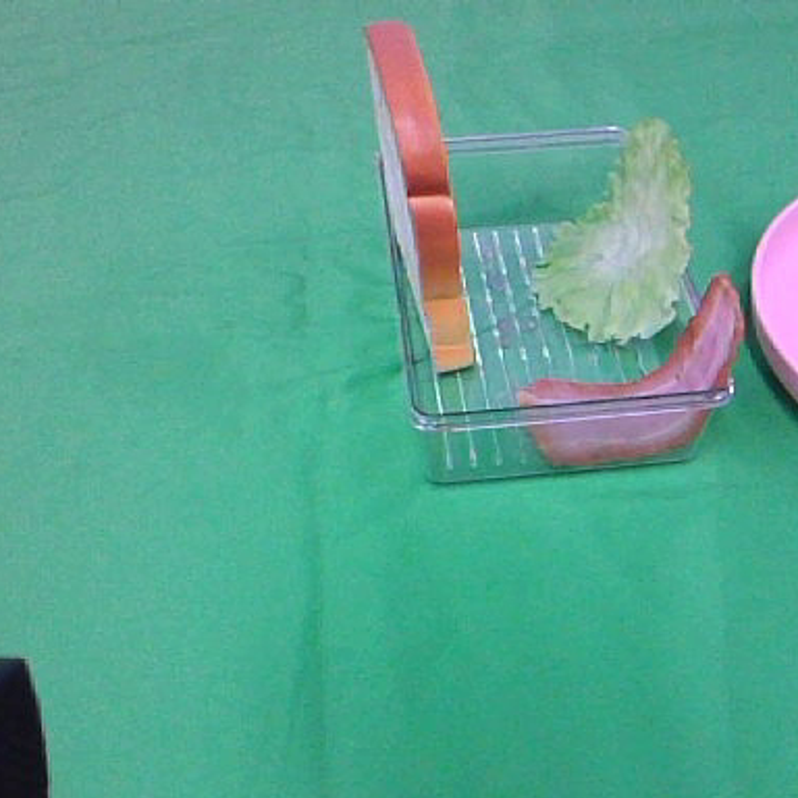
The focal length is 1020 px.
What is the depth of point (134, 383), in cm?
48.4
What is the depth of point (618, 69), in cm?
65.5
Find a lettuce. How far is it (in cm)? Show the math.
Position in the image: (612, 269)
Endpoints: (577, 327), (689, 167)
Apparent size = sqrt((689 - 577)^2 + (327 - 167)^2) = 195 px
Actual size: about 9.0 cm
Distance = focal length * actual size / apparent size = 1020 * 9.0 / 195 = 47.1 cm
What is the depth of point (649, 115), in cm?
62.4
